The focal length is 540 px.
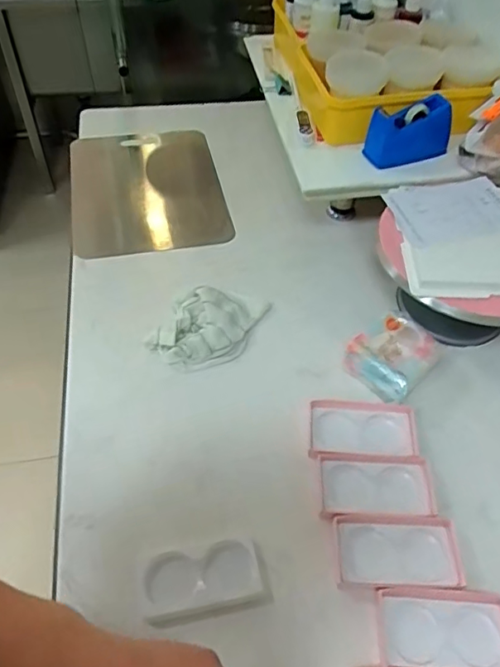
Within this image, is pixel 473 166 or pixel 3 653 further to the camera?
pixel 473 166

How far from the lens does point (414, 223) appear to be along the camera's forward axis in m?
0.82

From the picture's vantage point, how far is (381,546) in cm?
65.8

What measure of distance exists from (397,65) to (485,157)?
0.746 ft

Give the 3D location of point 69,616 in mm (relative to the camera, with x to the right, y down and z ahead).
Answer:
(-103, 162, 316)

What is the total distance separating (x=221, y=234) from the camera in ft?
3.37

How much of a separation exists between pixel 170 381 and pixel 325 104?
557mm

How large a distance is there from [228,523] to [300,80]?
0.83m

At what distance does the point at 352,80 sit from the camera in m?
0.90

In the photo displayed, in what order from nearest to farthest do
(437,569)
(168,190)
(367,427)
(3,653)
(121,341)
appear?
(3,653), (437,569), (367,427), (121,341), (168,190)

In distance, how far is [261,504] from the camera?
684 millimetres

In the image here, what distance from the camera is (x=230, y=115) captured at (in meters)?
1.26

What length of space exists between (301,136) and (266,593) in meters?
0.75

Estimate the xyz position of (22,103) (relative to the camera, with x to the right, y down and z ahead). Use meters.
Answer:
(-1.040, -1.052, 2.464)

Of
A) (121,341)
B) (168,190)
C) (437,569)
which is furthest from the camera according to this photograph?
(168,190)

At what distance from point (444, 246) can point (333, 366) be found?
0.24m

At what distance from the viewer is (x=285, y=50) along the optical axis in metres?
1.15

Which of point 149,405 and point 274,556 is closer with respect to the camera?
point 274,556

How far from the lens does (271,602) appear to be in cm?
62.6

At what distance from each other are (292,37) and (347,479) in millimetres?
903

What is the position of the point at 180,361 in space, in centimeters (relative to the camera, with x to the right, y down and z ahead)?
(-10.6, 4.2, 82.6)

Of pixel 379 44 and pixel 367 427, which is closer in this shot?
pixel 367 427

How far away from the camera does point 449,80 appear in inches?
37.00
